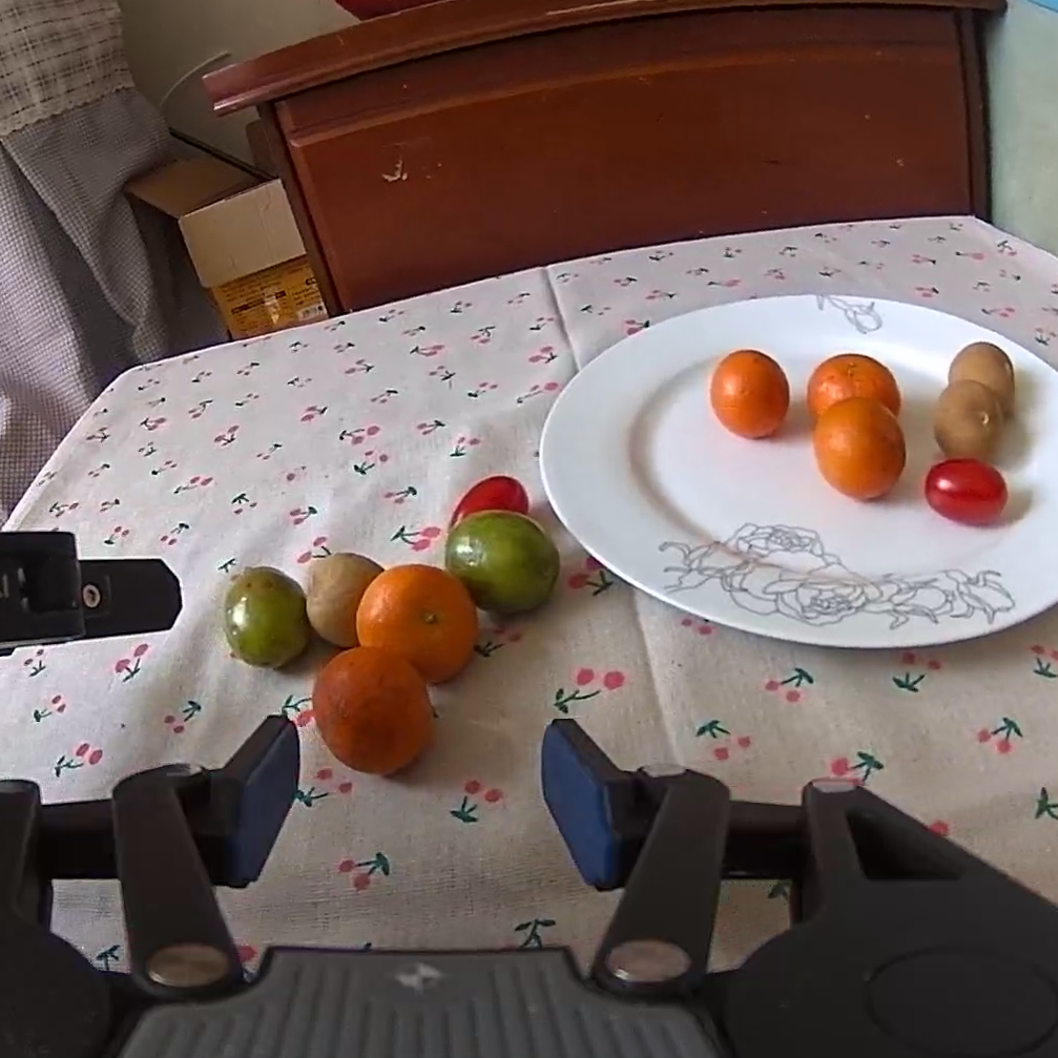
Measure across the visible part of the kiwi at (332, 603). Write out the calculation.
True span ≈ 2.6 cm
Endpoints: (321, 639), (349, 553)
Span in the image = √((349 − 321)² + (639 − 553)²) = 90 px
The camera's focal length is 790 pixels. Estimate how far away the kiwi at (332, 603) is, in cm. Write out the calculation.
Depth = focal length × true span / span in the image = 790 × 2.6 / 90 = 22.8 cm
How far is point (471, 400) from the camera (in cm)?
33.2
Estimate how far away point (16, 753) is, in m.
0.23
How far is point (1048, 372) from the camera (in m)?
0.21
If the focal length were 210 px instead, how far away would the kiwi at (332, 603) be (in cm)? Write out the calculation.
Depth = focal length × true span / span in the image = 210 × 2.6 / 90 = 6.1 cm
